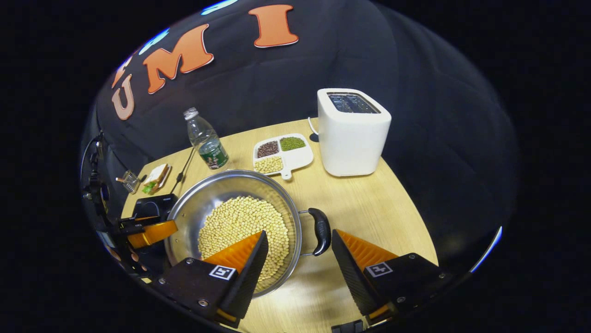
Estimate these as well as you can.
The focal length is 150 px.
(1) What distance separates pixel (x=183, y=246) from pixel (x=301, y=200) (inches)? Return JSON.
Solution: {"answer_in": 10.7}
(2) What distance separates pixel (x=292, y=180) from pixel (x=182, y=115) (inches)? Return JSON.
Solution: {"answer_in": 23.5}
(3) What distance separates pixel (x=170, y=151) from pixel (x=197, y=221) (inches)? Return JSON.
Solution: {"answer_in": 23.9}
